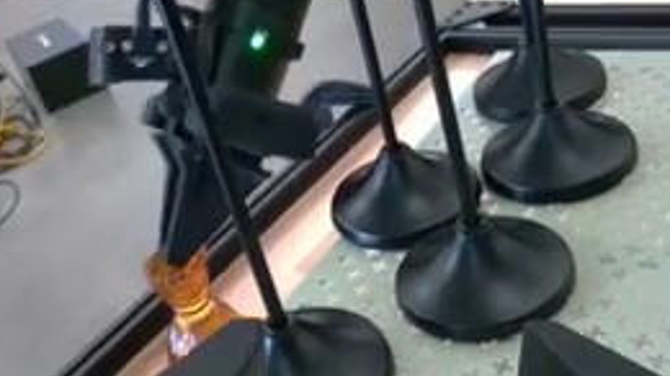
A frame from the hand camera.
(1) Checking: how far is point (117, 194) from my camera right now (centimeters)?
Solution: 274
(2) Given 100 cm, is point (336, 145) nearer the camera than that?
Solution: yes
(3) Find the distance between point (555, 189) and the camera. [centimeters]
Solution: 35
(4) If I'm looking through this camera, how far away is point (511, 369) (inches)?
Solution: 11
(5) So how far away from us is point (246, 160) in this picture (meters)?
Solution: 0.46
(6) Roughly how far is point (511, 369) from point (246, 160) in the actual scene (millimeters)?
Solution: 227
